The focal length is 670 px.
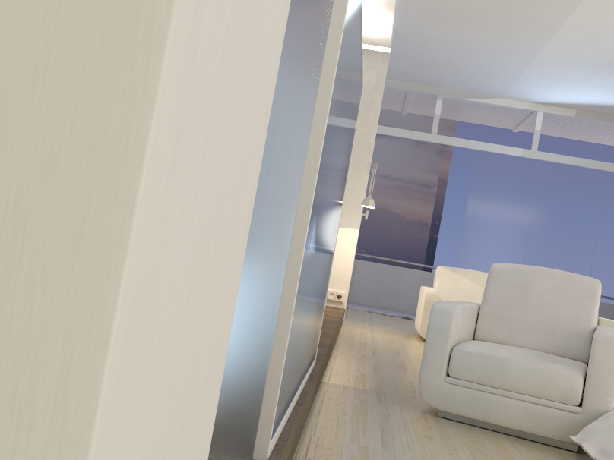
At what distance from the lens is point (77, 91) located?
375 mm

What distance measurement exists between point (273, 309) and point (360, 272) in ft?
32.0

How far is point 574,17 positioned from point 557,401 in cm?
503

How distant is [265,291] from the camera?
170 cm

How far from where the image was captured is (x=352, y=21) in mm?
2008

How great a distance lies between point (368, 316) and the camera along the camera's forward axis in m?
9.45

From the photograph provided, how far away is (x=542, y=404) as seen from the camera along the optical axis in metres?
3.15

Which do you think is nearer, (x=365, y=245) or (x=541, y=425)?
(x=541, y=425)

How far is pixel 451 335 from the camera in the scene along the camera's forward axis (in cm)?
337

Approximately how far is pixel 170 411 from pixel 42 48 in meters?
0.28

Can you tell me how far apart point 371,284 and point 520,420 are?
8.18 metres

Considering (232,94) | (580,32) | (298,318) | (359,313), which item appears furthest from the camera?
(359,313)

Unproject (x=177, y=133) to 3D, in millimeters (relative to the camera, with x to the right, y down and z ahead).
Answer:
(-79, -59, 415)

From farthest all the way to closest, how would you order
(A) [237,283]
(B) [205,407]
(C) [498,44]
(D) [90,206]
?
(C) [498,44], (A) [237,283], (B) [205,407], (D) [90,206]

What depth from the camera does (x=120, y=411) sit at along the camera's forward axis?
399 mm

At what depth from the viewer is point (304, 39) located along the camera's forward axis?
173cm

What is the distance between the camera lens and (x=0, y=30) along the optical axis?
38cm

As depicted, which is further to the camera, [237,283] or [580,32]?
[580,32]

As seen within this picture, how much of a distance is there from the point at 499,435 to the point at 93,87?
125 inches

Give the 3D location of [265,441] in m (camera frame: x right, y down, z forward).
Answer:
(-0.10, 0.52, 1.67)

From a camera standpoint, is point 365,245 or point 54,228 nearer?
point 54,228

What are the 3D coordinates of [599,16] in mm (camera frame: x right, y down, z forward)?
(2952, -2161, 6713)

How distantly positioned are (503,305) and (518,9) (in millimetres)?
4249
